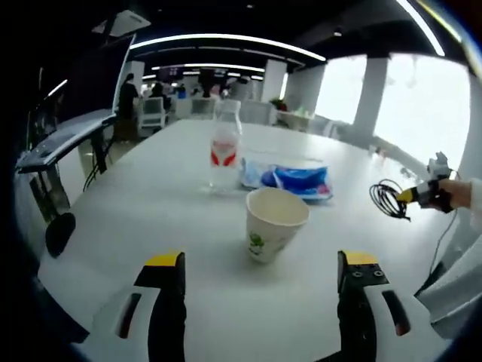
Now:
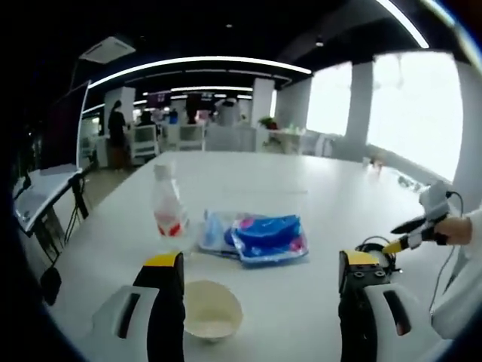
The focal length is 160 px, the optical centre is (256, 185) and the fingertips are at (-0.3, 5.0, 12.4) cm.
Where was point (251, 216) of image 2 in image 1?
[281, 167]
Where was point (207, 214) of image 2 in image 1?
[245, 161]
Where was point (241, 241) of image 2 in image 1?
[280, 180]
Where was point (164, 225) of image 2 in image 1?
[221, 153]
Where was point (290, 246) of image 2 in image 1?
[317, 190]
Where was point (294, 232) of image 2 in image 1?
[320, 179]
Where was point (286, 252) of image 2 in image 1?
[314, 193]
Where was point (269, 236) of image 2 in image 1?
[301, 179]
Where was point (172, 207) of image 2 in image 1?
[233, 137]
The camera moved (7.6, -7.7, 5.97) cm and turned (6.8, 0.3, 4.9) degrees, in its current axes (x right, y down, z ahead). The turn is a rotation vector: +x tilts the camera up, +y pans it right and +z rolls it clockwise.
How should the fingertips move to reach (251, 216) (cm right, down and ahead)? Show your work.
In image 1: (281, 167)
Lens distortion: small
With the camera's turn undone = (281, 167) rotated by (-6.8, -0.3, -4.9) degrees = (279, 184)
Parallax in y = 184 - 216 = -32 px
Pixels from centre = 184 - 185 = -1 px
Depth = (focal length * move down - pixels from centre * move ahead) / parallax = (160 * (-7.7) - (-1) * 5.97) / (-32) = (-1232 - (-5.97)) / (-32) = -1226.03 / (-32) = 38.3 cm
Right of the camera = (x - centre x) * depth / focal length = (251 - 256) * 38.3 / 160 = -1.2 cm
Down from the camera = (y - centre y) * depth / focal length = (216 - 185) * 38.3 / 160 = 7.4 cm
Offset = (right, down, depth) - fingertips = (-1.2, 7.4, 38.3) - (-0.3, 5.0, 12.4) = (-0.9, 2.4, 25.9) cm
Would closing now pinch that exact spot? no
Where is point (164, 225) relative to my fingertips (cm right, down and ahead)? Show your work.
In image 1: (221, 153)
Lens distortion: too large to triangulate
Depth by eye ~ 21.0 cm
Right of the camera ~ -14.1 cm
Down from the camera ~ 6.0 cm
Offset = (right, down, depth) - fingertips = (-14.1, 6.0, 21.0) - (-0.3, 5.0, 12.4) = (-13.8, 1.0, 8.6) cm
Would closing now pinch that exact spot? no
